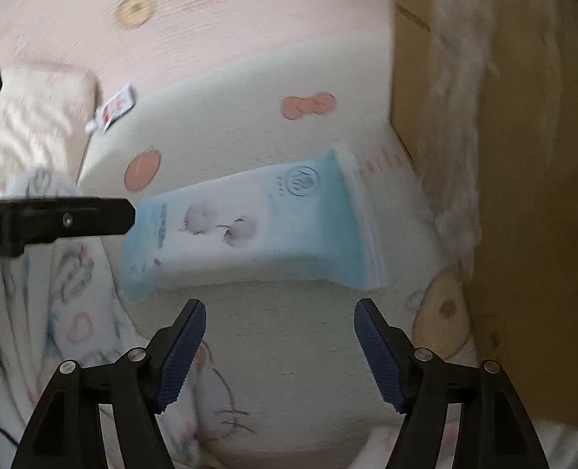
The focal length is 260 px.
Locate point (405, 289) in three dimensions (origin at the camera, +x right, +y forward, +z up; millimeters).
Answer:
(85, 172, -40)

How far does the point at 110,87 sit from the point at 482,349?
552mm

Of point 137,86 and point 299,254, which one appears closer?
point 299,254

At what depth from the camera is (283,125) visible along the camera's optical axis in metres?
0.244

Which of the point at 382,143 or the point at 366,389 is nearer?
the point at 366,389

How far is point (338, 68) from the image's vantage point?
262 millimetres

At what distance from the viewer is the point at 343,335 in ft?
0.563

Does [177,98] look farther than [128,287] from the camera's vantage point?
Yes

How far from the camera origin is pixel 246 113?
26.2 cm

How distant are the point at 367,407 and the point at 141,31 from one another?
1.665 feet

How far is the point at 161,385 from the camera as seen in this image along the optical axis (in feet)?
0.201

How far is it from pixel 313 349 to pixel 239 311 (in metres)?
0.063

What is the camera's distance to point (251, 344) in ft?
0.596

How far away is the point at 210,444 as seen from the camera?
15.5 cm

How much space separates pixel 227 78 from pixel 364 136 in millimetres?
205

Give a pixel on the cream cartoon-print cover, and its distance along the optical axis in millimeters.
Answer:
(234, 134), 254 millimeters

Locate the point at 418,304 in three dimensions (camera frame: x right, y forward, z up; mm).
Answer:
(94, 166, -50)

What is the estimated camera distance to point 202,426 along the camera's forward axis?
0.533ft
